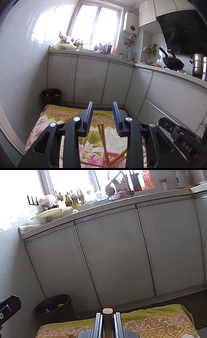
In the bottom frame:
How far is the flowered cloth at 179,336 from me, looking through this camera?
16.0 in.

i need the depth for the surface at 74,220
41.0 in.

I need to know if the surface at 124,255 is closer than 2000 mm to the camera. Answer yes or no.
Yes.

